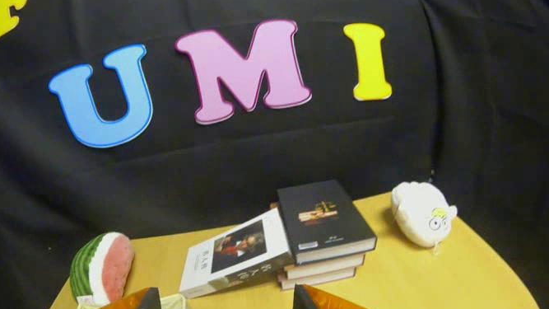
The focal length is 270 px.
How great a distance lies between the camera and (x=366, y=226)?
1.679 ft

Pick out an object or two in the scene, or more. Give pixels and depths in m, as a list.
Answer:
- white plush toy [422, 212]: 0.549 m
- wooden table [435, 298]: 0.394 m
- tilted white book [233, 253]: 0.530 m
- watermelon-slice toy [101, 266]: 0.460 m

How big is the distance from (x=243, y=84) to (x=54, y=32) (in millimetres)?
641

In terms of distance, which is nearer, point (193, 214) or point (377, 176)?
point (193, 214)

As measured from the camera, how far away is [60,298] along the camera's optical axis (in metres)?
0.468

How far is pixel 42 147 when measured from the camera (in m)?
0.630

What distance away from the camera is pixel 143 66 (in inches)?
26.15

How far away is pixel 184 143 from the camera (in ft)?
2.497

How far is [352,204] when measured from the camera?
606 millimetres

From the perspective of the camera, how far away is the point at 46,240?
2.295 feet

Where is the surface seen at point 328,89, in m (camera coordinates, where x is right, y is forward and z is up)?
(0.176, 0.822, 0.236)

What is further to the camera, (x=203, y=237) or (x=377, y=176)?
(x=377, y=176)

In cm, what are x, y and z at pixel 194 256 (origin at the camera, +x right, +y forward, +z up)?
(-18.5, 57.8, -27.8)

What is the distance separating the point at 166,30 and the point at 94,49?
22.5 centimetres

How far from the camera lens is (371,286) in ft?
1.557

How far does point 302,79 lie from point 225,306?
722 millimetres

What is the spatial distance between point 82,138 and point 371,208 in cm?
91.2
